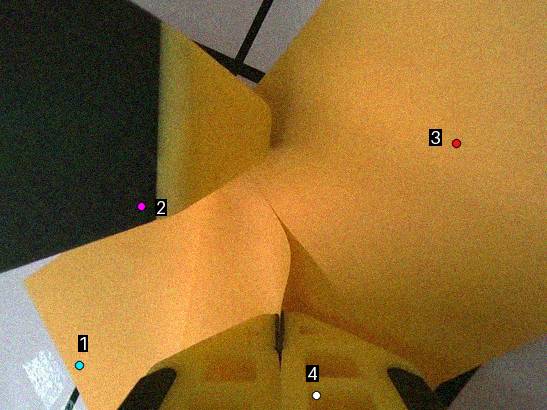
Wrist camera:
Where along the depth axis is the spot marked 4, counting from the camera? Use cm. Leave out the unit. 5.7
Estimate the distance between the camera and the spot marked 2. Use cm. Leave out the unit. 6.3
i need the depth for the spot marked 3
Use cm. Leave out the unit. 7.9
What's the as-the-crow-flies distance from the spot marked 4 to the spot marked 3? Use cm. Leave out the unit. 6.3
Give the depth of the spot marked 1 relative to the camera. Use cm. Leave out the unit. 13.7
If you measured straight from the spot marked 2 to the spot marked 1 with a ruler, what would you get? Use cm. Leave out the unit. 11.3
